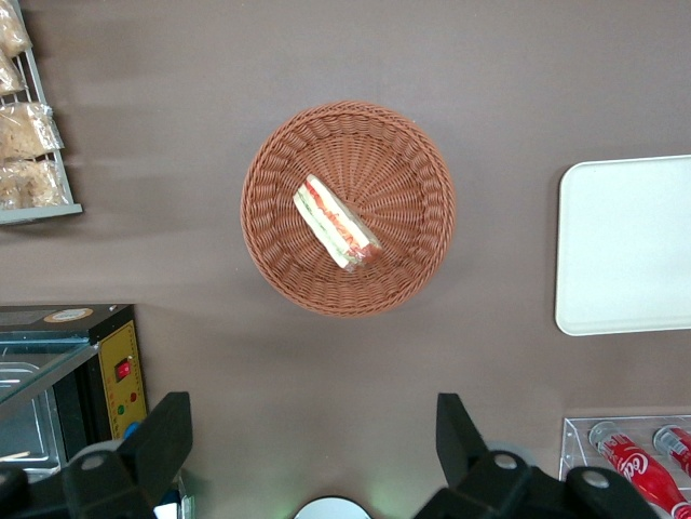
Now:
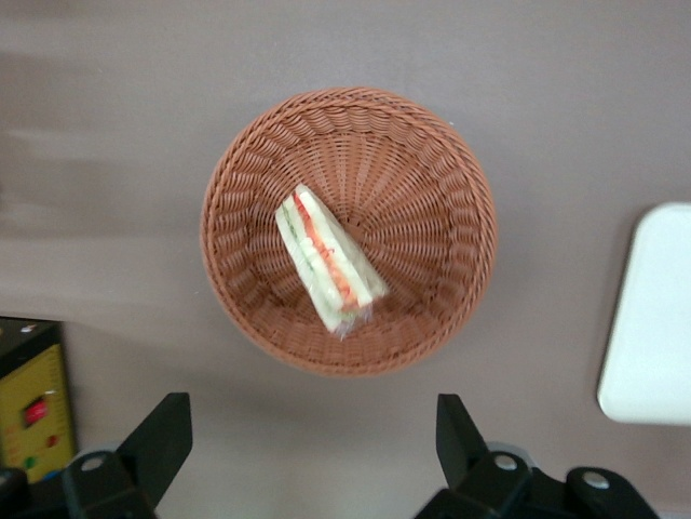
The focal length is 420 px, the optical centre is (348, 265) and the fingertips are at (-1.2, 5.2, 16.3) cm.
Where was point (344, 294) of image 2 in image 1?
[349, 241]
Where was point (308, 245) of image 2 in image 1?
[319, 214]
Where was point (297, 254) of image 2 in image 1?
[312, 221]
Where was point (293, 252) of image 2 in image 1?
[309, 221]
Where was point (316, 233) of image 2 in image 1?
[325, 204]
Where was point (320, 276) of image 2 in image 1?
[330, 232]
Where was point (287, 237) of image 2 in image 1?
[304, 212]
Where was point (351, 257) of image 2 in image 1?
[351, 219]
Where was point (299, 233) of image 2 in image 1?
[312, 207]
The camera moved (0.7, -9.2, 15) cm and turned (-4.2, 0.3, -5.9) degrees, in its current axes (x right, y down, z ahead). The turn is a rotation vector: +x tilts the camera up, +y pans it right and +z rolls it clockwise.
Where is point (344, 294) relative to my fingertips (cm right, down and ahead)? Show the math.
Same point in image 1: (349, 241)
Lens distortion: small
Corrected for the turn = (349, 241) rotated by (4.2, -0.3, 5.9) degrees = (351, 210)
Parallax in y = 210 - 294 = -84 px
Pixels from centre = 210 - 265 = -55 px
Depth = (focal length * move down - pixels from centre * move ahead) / parallax = (420 * (-9.2) - (-55) * 15) / (-84) = (-3864 - (-825)) / (-84) = -3039 / (-84) = 36.2 cm
Right of the camera = (x - centre x) * depth / focal length = (344 - 348) * 36.2 / 420 = -0.3 cm
Down from the camera = (y - centre y) * depth / focal length = (294 - 265) * 36.2 / 420 = 2.5 cm
From the fingertips = (right, down, depth) - fingertips = (-0.3, 2.5, 36.2) - (-1.2, 5.2, 16.3) = (0.9, -2.7, 19.9) cm
If I closed now, would that point be between the fingertips? no
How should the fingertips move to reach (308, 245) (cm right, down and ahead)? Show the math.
Same point in image 1: (319, 214)
Lens distortion: small
Corrected for the turn = (319, 214) rotated by (4.2, -0.3, 5.9) degrees = (323, 180)
Parallax in y = 180 - 245 = -65 px
Pixels from centre = 180 - 265 = -85 px
Depth = (focal length * move down - pixels from centre * move ahead) / parallax = (420 * (-9.2) - (-85) * 15) / (-65) = (-3864 - (-1275)) / (-65) = -2589 / (-65) = 39.8 cm
Right of the camera = (x - centre x) * depth / focal length = (308 - 348) * 39.8 / 420 = -3.8 cm
Down from the camera = (y - centre y) * depth / focal length = (245 - 265) * 39.8 / 420 = -1.9 cm
From the fingertips = (right, down, depth) - fingertips = (-3.8, -1.9, 39.8) - (-1.2, 5.2, 16.3) = (-2.6, -7.1, 23.5) cm
If I closed now, would that point be between the fingertips? no
